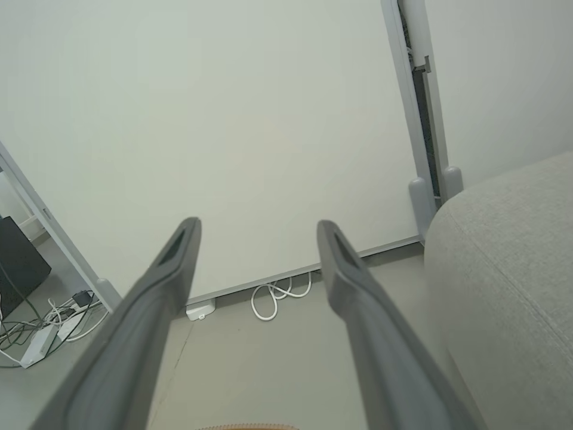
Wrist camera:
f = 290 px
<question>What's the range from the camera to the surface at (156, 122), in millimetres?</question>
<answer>660 millimetres</answer>
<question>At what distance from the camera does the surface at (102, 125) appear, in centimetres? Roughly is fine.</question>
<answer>66 centimetres</answer>
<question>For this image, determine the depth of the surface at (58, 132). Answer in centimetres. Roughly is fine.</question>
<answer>67 centimetres</answer>
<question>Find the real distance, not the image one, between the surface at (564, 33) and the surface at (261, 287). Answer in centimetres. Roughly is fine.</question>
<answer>96 centimetres</answer>
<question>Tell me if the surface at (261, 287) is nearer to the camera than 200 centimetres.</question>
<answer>yes</answer>
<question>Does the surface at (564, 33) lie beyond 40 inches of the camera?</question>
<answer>no</answer>
